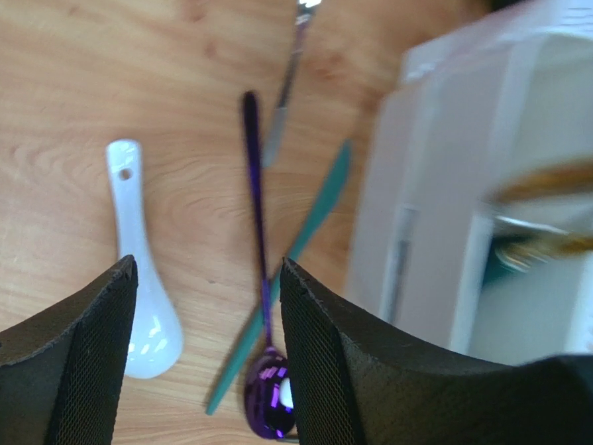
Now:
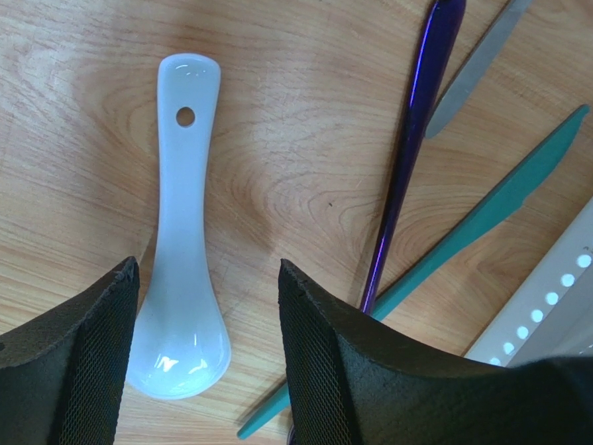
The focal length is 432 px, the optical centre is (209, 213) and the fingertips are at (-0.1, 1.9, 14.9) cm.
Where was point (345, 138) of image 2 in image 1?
[218, 174]
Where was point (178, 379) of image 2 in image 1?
[142, 363]
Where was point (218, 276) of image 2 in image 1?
[163, 275]
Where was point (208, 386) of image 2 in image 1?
[168, 368]
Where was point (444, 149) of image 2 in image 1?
[278, 173]
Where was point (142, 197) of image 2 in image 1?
[107, 228]
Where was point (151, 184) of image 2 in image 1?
[111, 219]
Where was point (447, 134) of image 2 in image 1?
[276, 164]
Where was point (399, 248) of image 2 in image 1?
[274, 240]
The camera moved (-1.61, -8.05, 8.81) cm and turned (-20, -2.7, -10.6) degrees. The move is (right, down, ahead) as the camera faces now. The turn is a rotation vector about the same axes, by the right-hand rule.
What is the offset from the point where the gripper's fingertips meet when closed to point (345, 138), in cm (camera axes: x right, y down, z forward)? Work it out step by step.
In image 1: (218, 174)
Lens distortion: small
Without the rotation = (218, 174) rotated by (20, 2.7, 10.6) degrees = (263, 15)
Shift in y = 15 - 138 = -123 px
Pixels from centre = 15 - 213 = -198 px
Depth = (focal length * move down - pixels from centre * move ahead) / shift = (432 * (-8.05) - (-198) * 8.81) / (-123) = (-3477.6 - (-1744.38)) / (-123) = -1733.22 / (-123) = 14.1 cm
Right of the camera = (x - centre x) * depth / focal length = (345 - 209) * 14.1 / 432 = 4.4 cm
Down from the camera = (y - centre y) * depth / focal length = (138 - 213) * 14.1 / 432 = -2.4 cm
From the fingertips = (right, down, depth) - fingertips = (4.4, -2.4, 14.1) - (-0.1, 1.9, 14.9) = (4.5, -4.3, -0.8) cm
Would closing now pinch that exact spot? no
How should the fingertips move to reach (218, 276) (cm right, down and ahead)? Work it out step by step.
In image 1: (163, 275)
Lens distortion: small
Without the rotation = (163, 275) rotated by (20, 2.7, 10.6) degrees = (187, 116)
Shift in y = 116 - 276 = -160 px
Pixels from centre = 116 - 213 = -97 px
Depth = (focal length * move down - pixels from centre * move ahead) / shift = (432 * (-8.05) - (-97) * 8.81) / (-160) = (-3477.6 - (-854.57)) / (-160) = -2623.03 / (-160) = 16.4 cm
Right of the camera = (x - centre x) * depth / focal length = (218 - 209) * 16.4 / 432 = 0.3 cm
Down from the camera = (y - centre y) * depth / focal length = (276 - 213) * 16.4 / 432 = 2.4 cm
From the fingertips = (right, down, depth) - fingertips = (0.3, 2.4, 16.4) - (-0.1, 1.9, 14.9) = (0.4, 0.5, 1.5) cm
Would closing now pinch that exact spot? maybe
